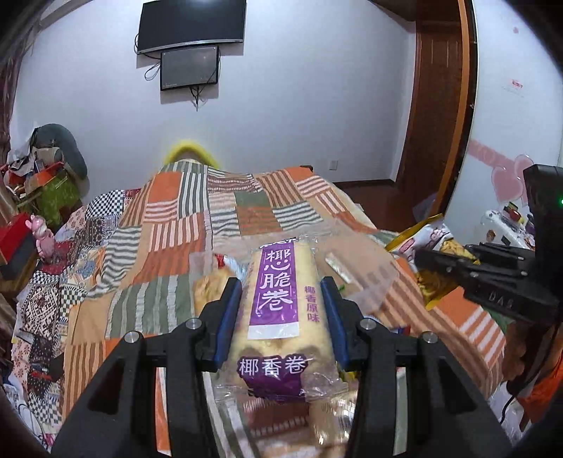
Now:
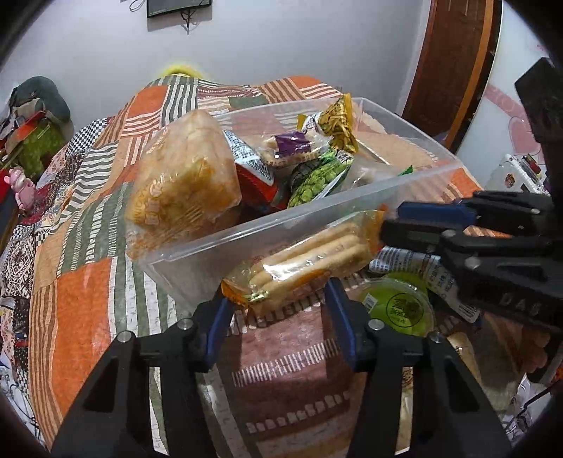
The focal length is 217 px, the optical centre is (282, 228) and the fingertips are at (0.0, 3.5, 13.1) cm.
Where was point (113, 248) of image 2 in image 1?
[157, 327]
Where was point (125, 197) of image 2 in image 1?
[162, 291]
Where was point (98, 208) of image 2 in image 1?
[140, 294]
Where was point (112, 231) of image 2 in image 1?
[155, 315]
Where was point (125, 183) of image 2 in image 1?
[159, 277]
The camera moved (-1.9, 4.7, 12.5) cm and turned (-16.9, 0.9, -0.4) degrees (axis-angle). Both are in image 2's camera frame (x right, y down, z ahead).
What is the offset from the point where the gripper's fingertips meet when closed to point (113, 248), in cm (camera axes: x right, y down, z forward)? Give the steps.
In image 1: (157, 327)
Lens distortion: too large to triangulate
Depth by eye ≈ 17.8 cm
Right of the camera ≈ -17.9 cm
Down from the camera ≈ 2.2 cm
Offset = (right, down, depth) − fingertips = (-17.9, 2.2, 17.8) − (0.0, 3.5, 13.1) = (-17.9, -1.3, 4.7) cm
If I closed now, would that point be between the fingertips? no
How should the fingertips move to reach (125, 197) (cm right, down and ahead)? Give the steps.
In image 1: (162, 291)
Lens distortion: too large to triangulate
Depth by eye ≈ 21.6 cm
Right of the camera ≈ -19.4 cm
Down from the camera ≈ -3.8 cm
Offset = (right, down, depth) − fingertips = (-19.4, -3.8, 21.6) − (0.0, 3.5, 13.1) = (-19.4, -7.3, 8.5) cm
If I closed now, would that point be between the fingertips? no
